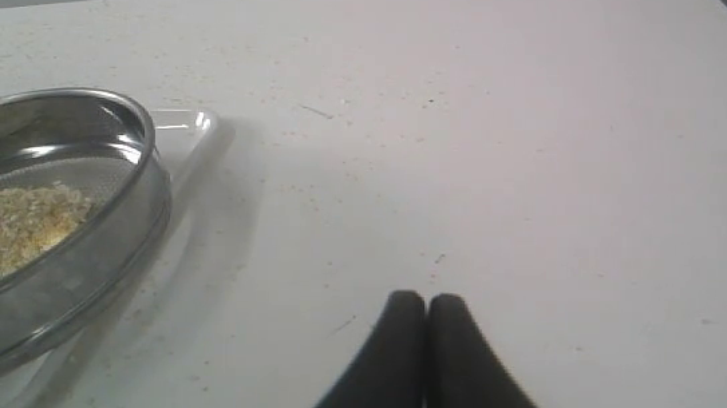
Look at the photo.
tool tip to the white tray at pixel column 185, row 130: 39.4 centimetres.
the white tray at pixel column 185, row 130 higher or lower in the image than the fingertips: Higher.
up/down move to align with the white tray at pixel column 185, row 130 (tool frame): Down: 6.8 centimetres.
